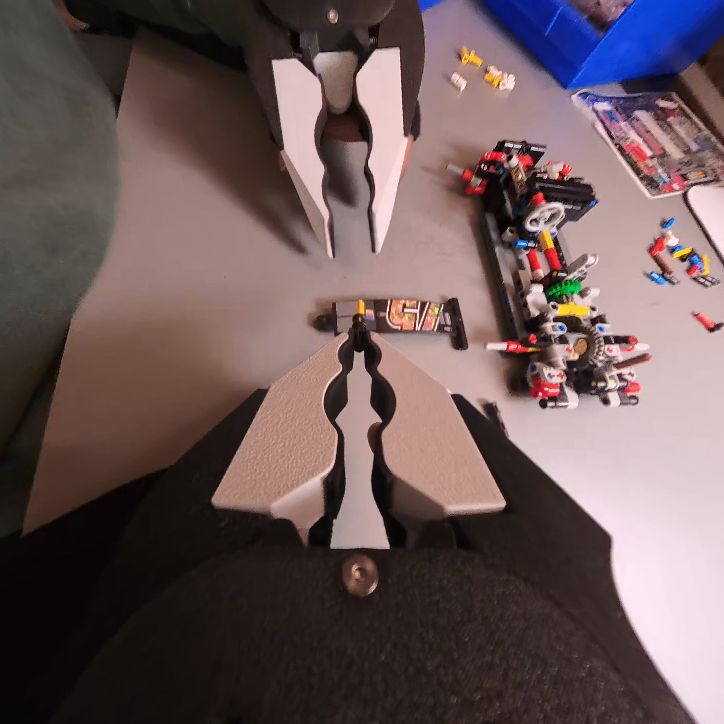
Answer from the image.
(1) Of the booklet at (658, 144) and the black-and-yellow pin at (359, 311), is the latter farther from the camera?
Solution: no
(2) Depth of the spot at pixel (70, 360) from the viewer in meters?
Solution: 0.165 metres
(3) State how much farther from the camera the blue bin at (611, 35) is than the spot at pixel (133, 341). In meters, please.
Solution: 0.139 metres
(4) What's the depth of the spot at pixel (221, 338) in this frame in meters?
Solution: 0.185 metres
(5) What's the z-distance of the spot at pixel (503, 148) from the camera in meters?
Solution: 0.254 metres
